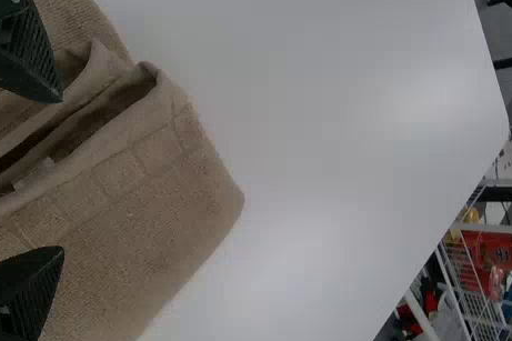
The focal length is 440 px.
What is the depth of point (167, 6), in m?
0.362
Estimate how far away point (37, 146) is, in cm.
28.0
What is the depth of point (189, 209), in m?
0.347
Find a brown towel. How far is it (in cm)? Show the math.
Position in the image: (138, 197)
Edge pixels: (36, 145), (174, 292)
Size in pixels = √((174 − 36)² + (292 − 145)²) = 202 px
Actual size ≈ 15.0 cm
Depth = focal length × actual size / size in pixels = 440 × 15.0 / 202 = 32.7 cm
